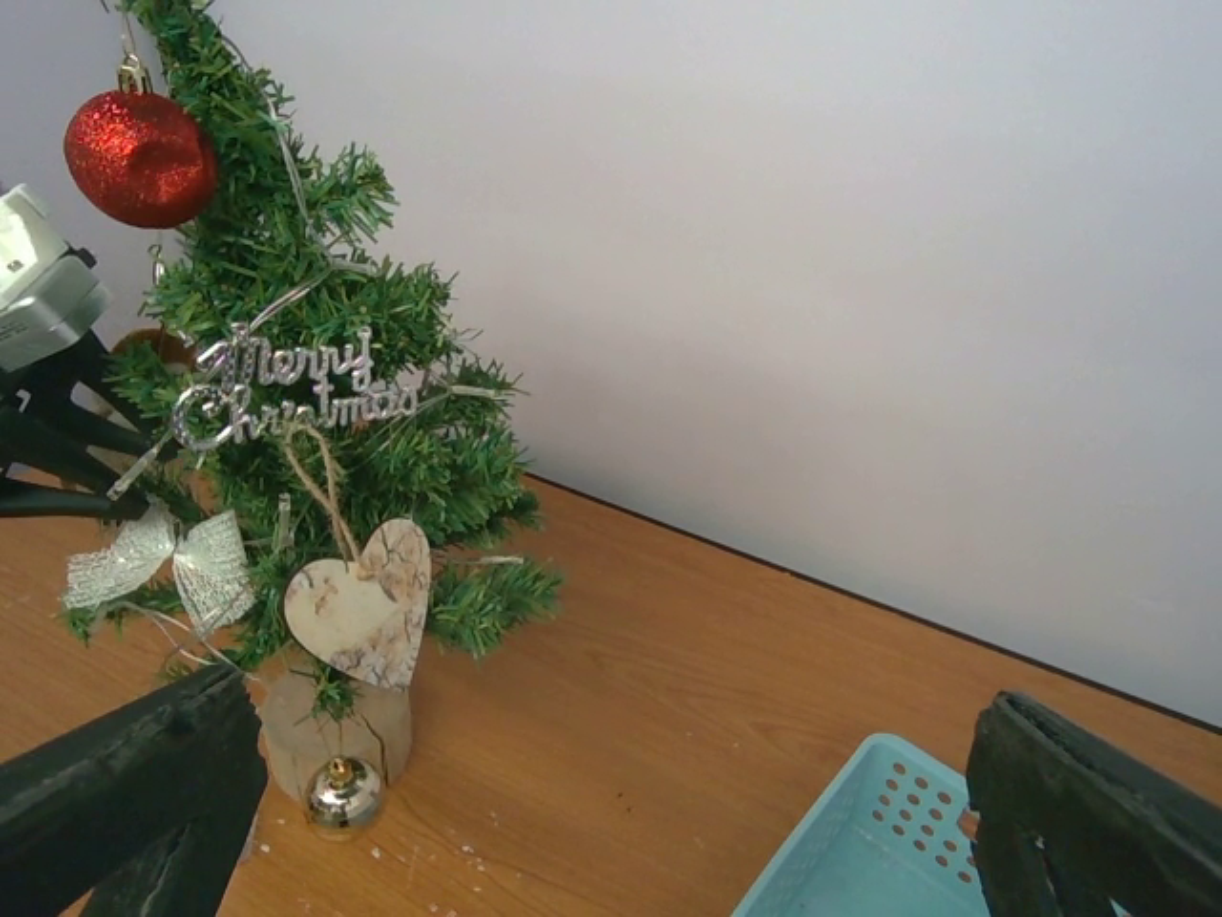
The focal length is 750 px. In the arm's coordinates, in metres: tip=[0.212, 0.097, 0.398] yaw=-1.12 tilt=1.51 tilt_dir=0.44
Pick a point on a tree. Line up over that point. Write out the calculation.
Tree: pixel (443, 467)
Going straight down, the gripper lands: below the picture
Offset right in the picture ~ -0.071 m
Offset up in the picture ~ 0.233 m
Picture right, in the arm's axes = (cos(yaw), sin(yaw)) = (cos(-1.12), sin(-1.12)) = (0.436, -0.900)
Picture up, in the arm's axes = (-sin(yaw), cos(yaw)) = (0.900, 0.436)
Move = offset right * picture right + offset up * picture up = -0.071 * (0.436, -0.900) + 0.233 * (0.900, 0.436) = (0.179, 0.165) m
Goal = tip + move = (0.212, 0.097) + (0.179, 0.165) = (0.391, 0.262) m
Length of the move = sqrt(0.179**2 + 0.165**2) = 0.243 m
Already lined up (within 0.02 m)? 0.243 >= 0.02, so no
